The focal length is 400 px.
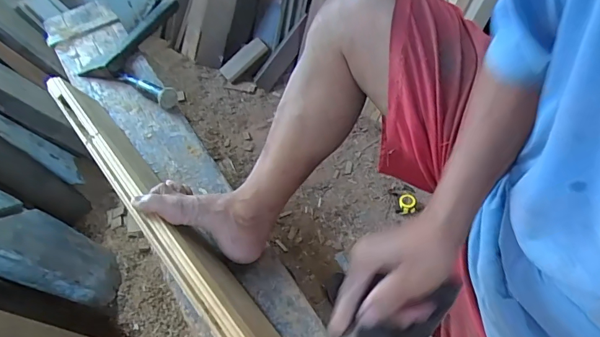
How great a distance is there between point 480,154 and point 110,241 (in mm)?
1172

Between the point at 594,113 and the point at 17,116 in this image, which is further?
the point at 17,116

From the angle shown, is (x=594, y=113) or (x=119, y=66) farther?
(x=119, y=66)

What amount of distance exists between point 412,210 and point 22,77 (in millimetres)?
1276

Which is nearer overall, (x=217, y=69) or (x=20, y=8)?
(x=20, y=8)

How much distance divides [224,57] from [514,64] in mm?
1434

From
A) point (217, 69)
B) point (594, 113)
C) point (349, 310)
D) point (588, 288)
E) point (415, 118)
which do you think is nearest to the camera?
point (594, 113)

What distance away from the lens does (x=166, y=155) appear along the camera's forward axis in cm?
81.6

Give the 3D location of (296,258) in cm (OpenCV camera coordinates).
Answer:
(-1.1, 29.8, 132.7)

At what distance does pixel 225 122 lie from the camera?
159.2 cm

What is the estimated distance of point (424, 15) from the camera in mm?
492

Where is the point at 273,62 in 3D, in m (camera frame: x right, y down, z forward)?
(-0.115, -0.454, 1.716)

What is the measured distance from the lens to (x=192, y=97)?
1.622 metres

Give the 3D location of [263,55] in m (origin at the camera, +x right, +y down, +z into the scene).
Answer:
(-0.155, -0.482, 1.712)

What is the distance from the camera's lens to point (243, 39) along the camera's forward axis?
5.493 ft

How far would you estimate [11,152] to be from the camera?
1.104 m

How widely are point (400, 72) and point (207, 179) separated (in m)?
0.436

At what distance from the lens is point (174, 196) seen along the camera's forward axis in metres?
0.628

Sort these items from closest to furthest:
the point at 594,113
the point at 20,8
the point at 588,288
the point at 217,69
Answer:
the point at 594,113
the point at 588,288
the point at 20,8
the point at 217,69

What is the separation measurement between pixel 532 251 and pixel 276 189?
0.365 metres

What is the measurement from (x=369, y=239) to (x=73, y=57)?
918mm

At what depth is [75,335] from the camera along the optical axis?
2.877ft

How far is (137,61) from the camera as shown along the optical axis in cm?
95.5
